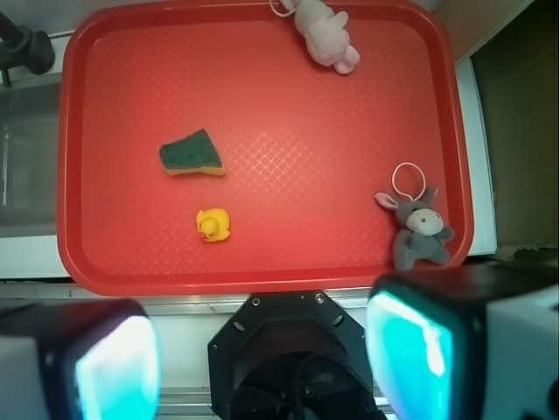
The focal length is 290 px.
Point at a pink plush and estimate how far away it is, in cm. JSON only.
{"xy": [325, 33], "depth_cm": 27.8}
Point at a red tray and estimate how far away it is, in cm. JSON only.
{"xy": [262, 276], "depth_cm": 28.3}
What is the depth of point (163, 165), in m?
0.283
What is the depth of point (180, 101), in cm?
30.0
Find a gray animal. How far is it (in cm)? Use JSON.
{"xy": [418, 232], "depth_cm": 25.7}
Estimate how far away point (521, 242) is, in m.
0.278
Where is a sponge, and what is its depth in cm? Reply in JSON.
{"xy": [191, 154], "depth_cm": 28.3}
